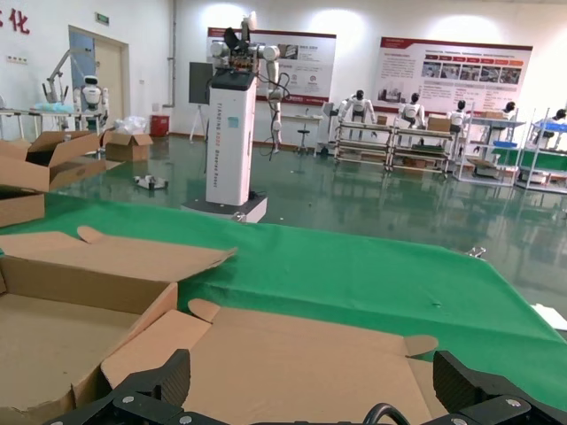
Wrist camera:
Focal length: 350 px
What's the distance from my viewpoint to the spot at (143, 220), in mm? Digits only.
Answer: 784
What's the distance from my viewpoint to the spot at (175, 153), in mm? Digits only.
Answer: 5851
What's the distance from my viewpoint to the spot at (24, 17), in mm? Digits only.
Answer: 4375
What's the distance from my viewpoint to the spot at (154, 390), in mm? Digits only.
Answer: 116
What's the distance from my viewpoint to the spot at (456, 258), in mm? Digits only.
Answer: 730
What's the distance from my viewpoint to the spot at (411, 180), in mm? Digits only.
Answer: 5554
